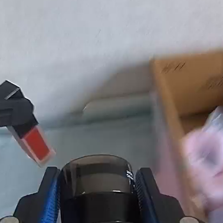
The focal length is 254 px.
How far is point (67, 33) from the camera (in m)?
0.251
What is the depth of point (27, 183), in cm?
29.3
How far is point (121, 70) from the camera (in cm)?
28.8
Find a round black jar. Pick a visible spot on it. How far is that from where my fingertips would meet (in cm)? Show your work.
Where the fingertips would meet: pixel (99, 179), depth ≈ 12.9 cm
Round black jar: pixel (98, 200), depth ≈ 9.4 cm
Ahead = object depth - fingertip depth = 9.4 - 12.9 = -3.5 cm
Right of the fingertips ≈ -0.1 cm
Down from the fingertips ≈ -0.1 cm
Straight-line distance = √(ahead² + right² + down²) = √((-3.5)² + (-0.1)² + (-0.1)²) = 3.5 cm
